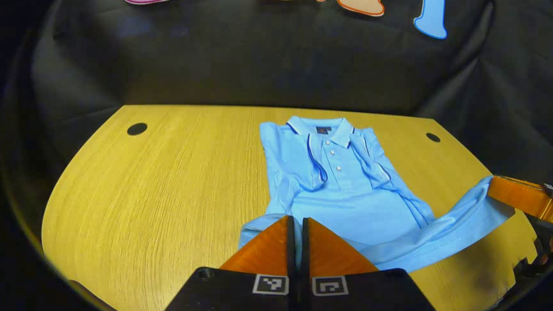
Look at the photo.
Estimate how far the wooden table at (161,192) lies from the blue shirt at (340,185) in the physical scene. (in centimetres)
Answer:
Roughly 29.0 centimetres.
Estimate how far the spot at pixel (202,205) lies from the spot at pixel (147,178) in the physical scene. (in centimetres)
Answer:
Roughly 12.3 centimetres.
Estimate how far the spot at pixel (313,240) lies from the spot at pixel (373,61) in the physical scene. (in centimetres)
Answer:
Roughly 52.8 centimetres.
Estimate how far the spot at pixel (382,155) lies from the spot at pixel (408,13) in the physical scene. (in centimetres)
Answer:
Roughly 45.9 centimetres.
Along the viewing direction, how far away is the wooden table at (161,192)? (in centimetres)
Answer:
Somewhere near 28.5 centimetres.
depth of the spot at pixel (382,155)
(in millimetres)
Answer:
Somewhere near 372 millimetres.
